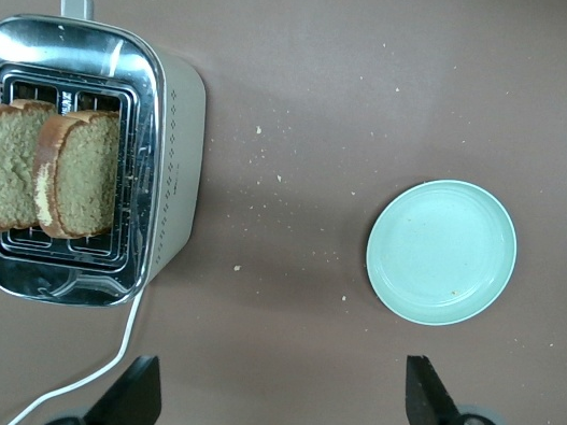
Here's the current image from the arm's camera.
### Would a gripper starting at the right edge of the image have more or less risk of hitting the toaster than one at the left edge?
less

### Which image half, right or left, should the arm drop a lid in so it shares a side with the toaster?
left

